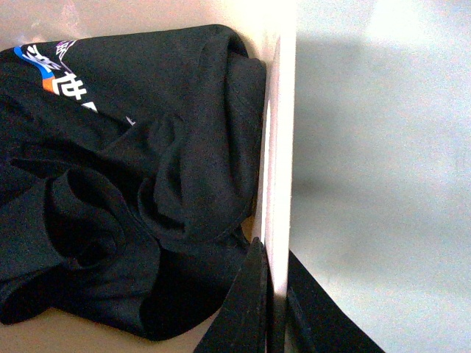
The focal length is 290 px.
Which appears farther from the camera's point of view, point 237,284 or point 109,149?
point 109,149

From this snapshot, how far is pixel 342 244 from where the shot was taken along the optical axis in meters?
0.334

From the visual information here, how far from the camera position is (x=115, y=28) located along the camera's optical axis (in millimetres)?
214

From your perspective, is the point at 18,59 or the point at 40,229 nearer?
the point at 40,229

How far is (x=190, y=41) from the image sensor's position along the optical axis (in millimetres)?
187

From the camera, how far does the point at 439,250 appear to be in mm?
326

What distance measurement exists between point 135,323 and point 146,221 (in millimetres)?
88

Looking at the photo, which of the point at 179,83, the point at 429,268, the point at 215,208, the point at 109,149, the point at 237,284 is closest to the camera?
the point at 237,284

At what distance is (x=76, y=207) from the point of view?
0.232 m

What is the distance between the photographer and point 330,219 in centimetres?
33.7

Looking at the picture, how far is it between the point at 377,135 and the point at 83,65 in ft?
1.020

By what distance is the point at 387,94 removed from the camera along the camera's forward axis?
345 millimetres

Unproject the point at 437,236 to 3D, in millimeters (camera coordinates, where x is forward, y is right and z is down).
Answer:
(328, 227, 64)

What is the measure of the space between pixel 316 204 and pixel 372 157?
0.084 meters

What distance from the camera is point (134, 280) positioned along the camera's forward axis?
0.809 ft

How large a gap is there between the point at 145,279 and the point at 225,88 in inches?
6.80

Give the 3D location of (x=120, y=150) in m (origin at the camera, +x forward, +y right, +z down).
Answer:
(0.249, -0.098, -0.025)
